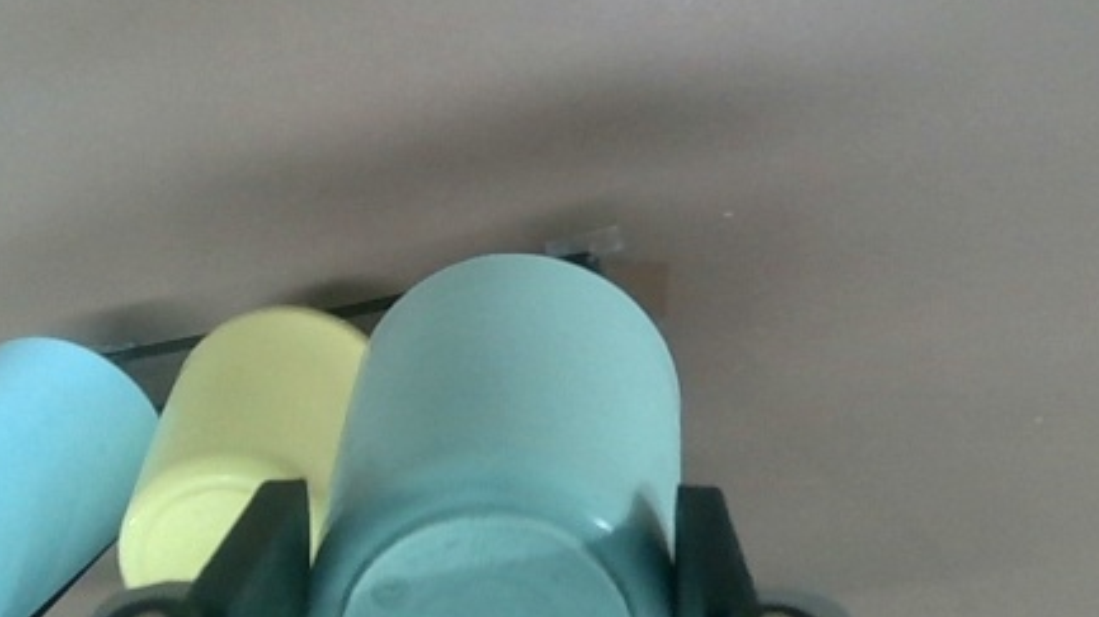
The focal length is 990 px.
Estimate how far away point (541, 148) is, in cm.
38.4
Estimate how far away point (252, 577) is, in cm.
12.7
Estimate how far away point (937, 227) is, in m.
0.38
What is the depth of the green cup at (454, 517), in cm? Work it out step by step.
Real size ≈ 5.1 cm
Opposite edges: (327, 515), (672, 521)
Size in pixels = √((672 − 327)² + (521 − 515)²) = 345 px
Distance = focal length × real size / size in pixels = 990 × 5.1 / 345 = 14.6 cm
